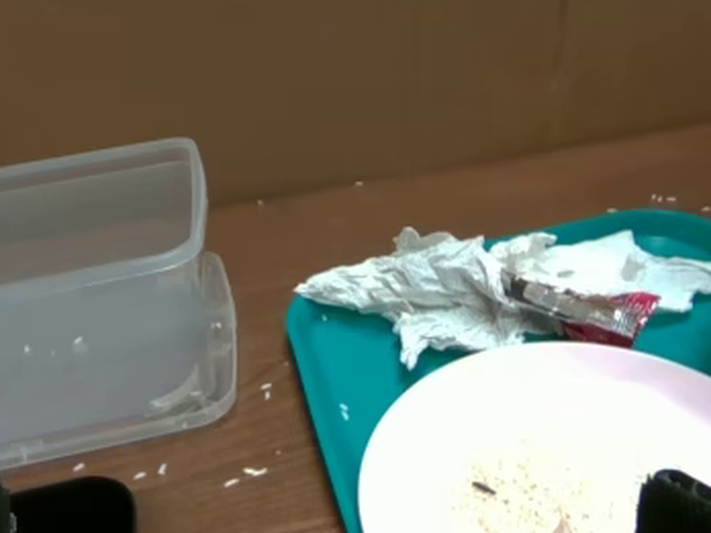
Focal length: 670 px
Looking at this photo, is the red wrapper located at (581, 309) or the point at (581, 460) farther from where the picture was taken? Farther: the red wrapper located at (581, 309)
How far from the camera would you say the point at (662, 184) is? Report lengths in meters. Somewhere near 0.562 m.
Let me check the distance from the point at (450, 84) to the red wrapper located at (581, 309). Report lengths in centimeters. Roughly 31.0 cm in a straight line.
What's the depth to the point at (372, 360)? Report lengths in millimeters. Depth: 387 mm.
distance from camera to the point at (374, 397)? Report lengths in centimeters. Approximately 36.0 cm.
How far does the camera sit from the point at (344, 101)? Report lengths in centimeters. Somewhere near 58.7 cm.
